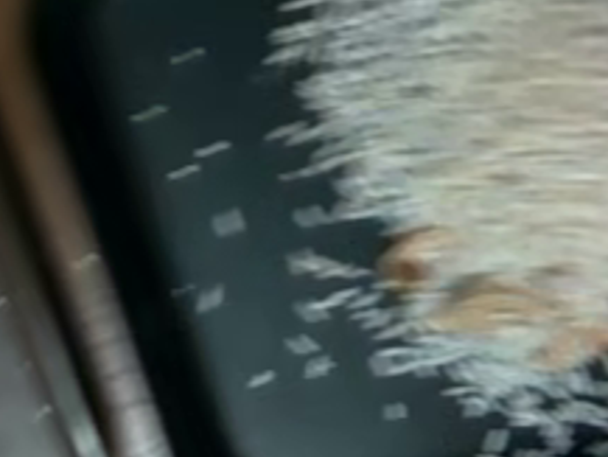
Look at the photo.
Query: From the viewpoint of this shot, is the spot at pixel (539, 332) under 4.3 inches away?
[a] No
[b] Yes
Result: a
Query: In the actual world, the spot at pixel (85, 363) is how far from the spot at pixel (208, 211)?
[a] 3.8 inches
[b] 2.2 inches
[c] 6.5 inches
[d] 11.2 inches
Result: b
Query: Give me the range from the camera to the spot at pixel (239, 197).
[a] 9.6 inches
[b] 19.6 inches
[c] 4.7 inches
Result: a
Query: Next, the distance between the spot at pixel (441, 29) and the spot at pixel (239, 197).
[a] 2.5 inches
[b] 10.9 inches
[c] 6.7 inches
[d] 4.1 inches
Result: a
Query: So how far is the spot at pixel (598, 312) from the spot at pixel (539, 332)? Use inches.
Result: 0.6 inches
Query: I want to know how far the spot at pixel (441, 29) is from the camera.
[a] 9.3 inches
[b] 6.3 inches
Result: a
